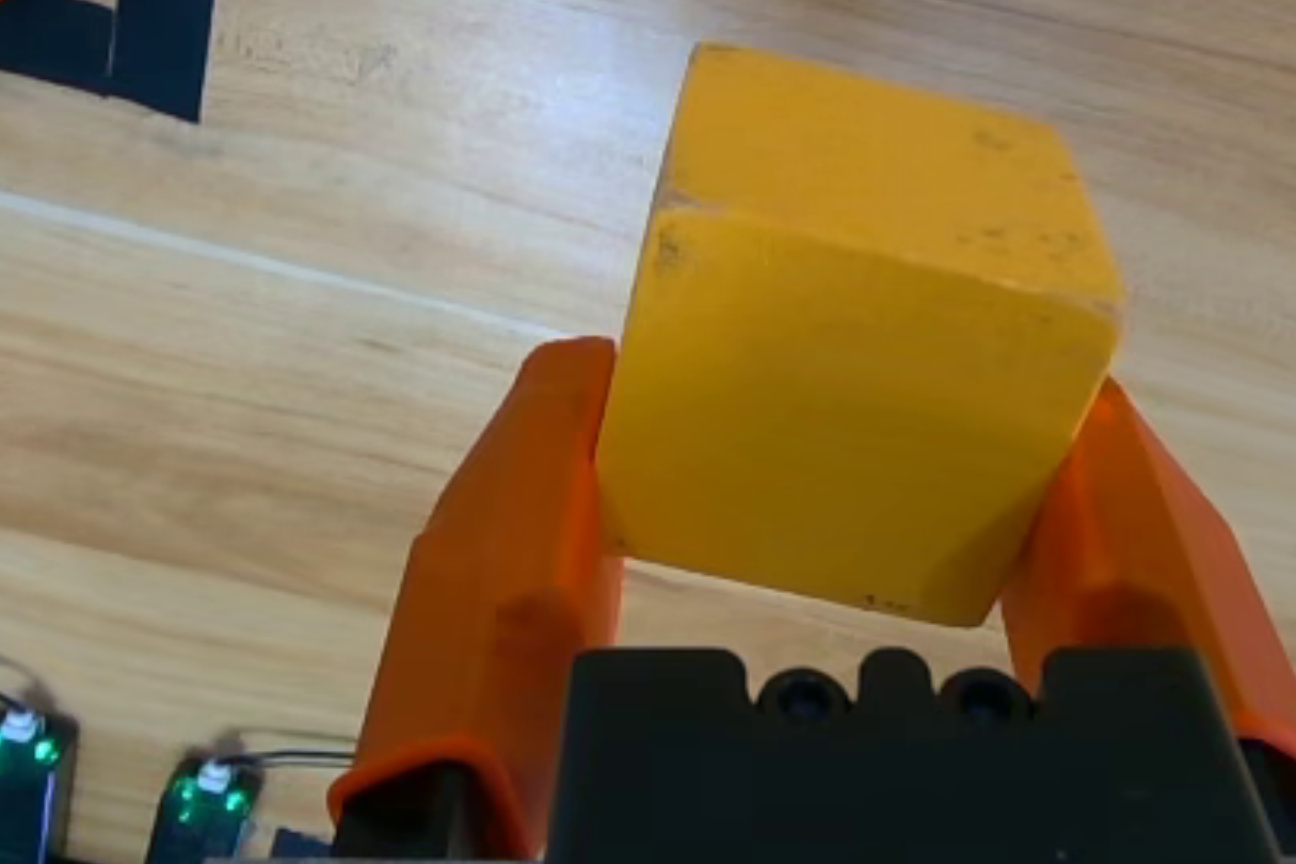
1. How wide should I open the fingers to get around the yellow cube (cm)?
4.2cm
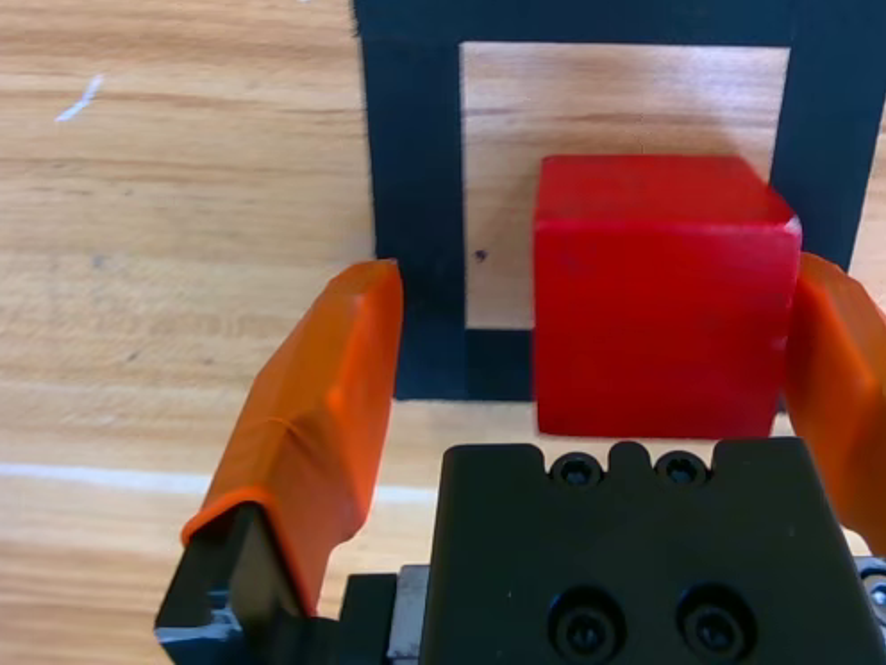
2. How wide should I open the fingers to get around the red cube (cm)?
3.9cm
